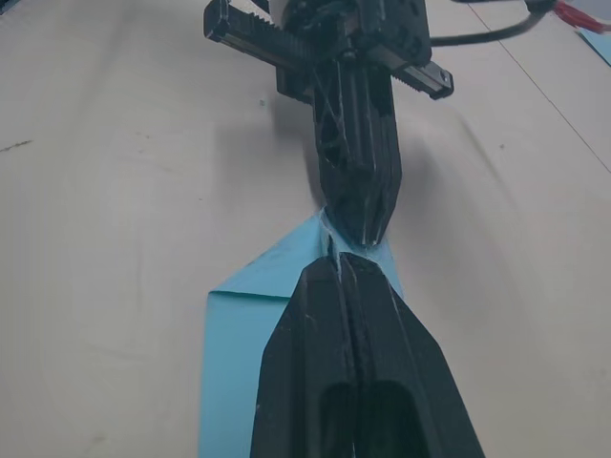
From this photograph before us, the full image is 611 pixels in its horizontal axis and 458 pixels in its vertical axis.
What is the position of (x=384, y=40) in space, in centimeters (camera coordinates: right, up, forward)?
(2.7, 6.4, 12.8)

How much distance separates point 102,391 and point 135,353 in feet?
0.042

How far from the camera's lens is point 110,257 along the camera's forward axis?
0.127m

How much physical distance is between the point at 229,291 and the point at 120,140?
8.3 cm

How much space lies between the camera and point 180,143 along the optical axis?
0.539 ft

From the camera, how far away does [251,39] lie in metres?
0.134

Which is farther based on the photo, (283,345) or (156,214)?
(156,214)

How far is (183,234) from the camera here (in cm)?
14.0

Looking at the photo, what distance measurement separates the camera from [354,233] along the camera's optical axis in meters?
0.142

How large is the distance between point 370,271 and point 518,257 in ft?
0.466

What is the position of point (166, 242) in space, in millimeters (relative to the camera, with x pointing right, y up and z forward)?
(-51, -6, 136)

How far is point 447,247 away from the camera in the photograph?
17.5 centimetres

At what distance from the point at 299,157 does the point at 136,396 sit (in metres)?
0.117

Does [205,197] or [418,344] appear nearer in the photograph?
[418,344]

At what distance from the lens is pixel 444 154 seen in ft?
0.708

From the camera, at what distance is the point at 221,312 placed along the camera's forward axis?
126 mm

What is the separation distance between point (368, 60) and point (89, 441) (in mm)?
149

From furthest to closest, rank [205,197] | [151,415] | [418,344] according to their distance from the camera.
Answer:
1. [205,197]
2. [151,415]
3. [418,344]

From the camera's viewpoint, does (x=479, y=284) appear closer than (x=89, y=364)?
No

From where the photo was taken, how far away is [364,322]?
0.067 meters

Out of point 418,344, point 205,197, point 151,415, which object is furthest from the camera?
point 205,197

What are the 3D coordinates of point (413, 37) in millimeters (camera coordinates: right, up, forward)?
(39, 68, 135)

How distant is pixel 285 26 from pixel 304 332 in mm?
125
